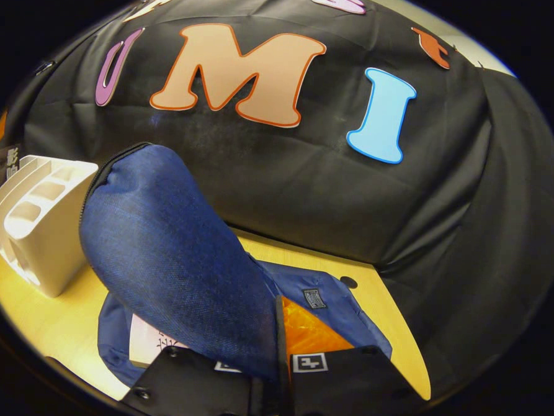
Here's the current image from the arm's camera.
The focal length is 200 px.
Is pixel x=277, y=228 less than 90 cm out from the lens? Yes
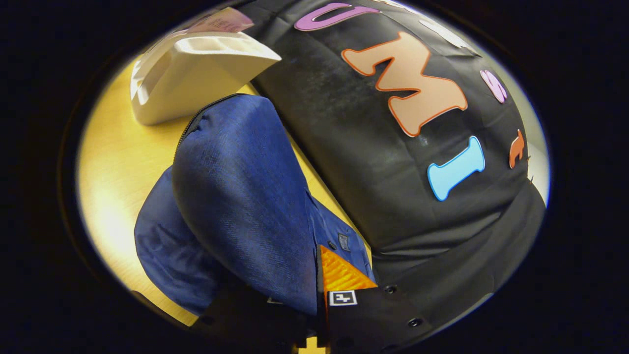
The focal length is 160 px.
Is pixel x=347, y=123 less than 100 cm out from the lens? Yes
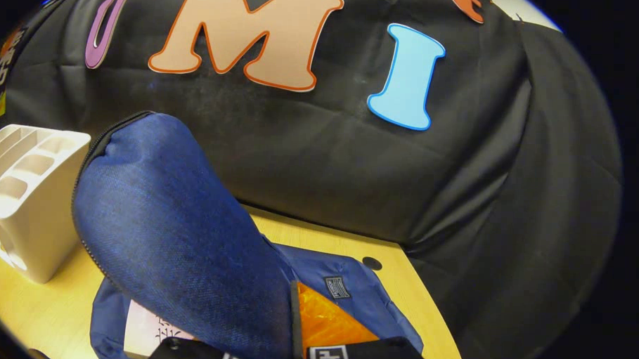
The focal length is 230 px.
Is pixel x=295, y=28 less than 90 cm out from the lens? Yes
